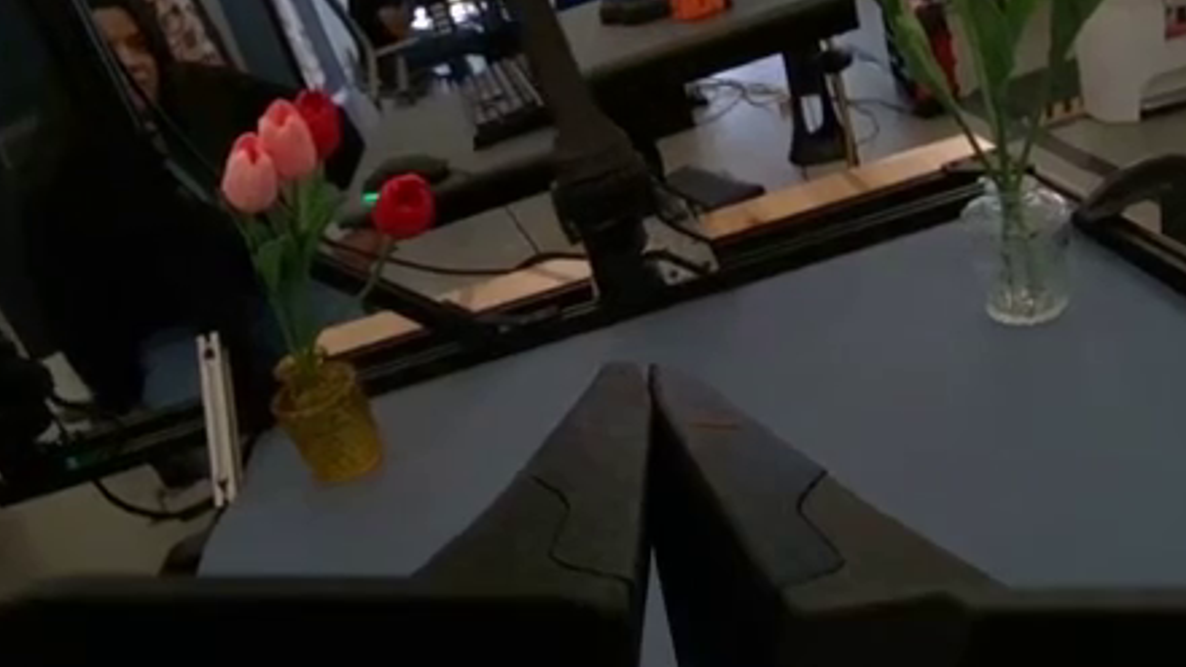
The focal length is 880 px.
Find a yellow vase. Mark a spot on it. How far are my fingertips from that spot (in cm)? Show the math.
Where the fingertips would meet: at (651, 398), depth ≈ 10.9 cm
Yellow vase: at (324, 410), depth ≈ 66.8 cm
Ahead = object depth - fingertip depth = 66.8 - 10.9 = 55.9 cm
Right of the fingertips ≈ -19.5 cm
Down from the fingertips ≈ 10.4 cm
Total distance = sqrt(ahead^2 + right^2 + down^2) = sqrt(55.9^2 + (-19.5)^2 + 10.4^2) = 60.1 cm
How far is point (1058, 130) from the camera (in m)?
2.851
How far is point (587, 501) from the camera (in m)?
0.069
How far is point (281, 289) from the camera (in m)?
0.616
